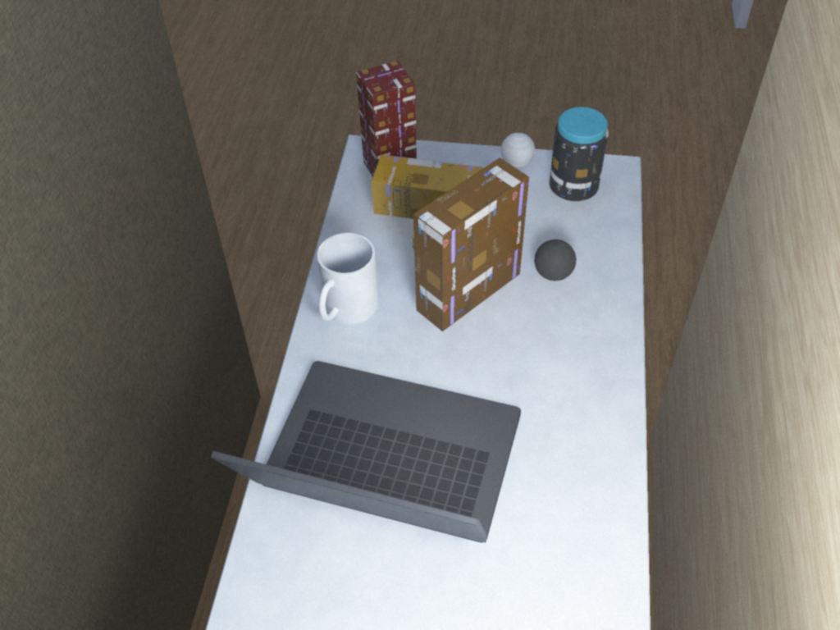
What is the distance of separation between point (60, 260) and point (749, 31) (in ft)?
9.787

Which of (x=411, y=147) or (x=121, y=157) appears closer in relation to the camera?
(x=121, y=157)

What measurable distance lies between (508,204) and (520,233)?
0.089 meters

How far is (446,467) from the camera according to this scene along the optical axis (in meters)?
1.269

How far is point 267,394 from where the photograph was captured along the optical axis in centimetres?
249.4

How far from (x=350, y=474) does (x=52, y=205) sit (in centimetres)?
55.7

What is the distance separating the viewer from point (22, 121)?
120.2 cm

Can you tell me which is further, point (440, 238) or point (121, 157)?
point (121, 157)

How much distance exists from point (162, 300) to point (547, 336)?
0.741 metres

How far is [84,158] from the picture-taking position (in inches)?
54.24

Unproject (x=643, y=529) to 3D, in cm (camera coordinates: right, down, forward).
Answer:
(29.2, 28.0, 122.0)

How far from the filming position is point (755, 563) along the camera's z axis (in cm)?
132.0

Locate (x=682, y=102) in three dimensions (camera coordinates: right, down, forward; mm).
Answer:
(917, -740, 3262)

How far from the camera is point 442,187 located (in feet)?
5.049

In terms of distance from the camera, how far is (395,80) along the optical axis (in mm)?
1526

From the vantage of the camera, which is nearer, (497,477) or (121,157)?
(497,477)

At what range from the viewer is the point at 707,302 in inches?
71.84

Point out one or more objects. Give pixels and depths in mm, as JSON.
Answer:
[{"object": "box", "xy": [469, 243], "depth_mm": 1340}]
